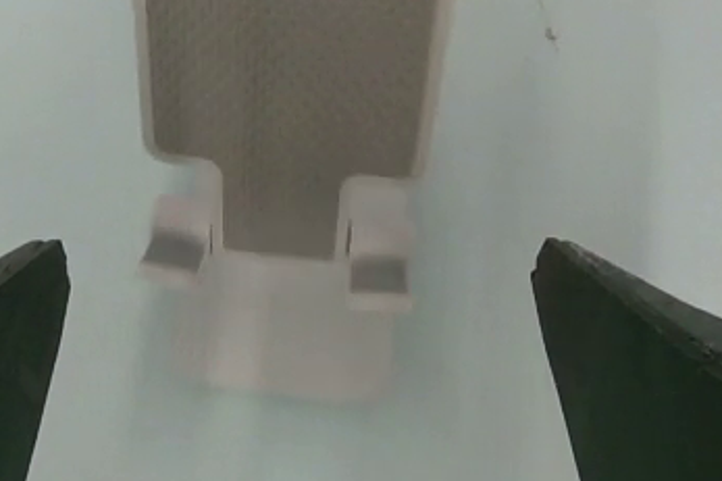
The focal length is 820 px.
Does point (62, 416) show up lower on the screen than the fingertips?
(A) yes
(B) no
(A)
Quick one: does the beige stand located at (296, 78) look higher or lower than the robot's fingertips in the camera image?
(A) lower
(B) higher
(B)
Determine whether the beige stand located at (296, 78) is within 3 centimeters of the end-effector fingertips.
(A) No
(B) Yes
(A)
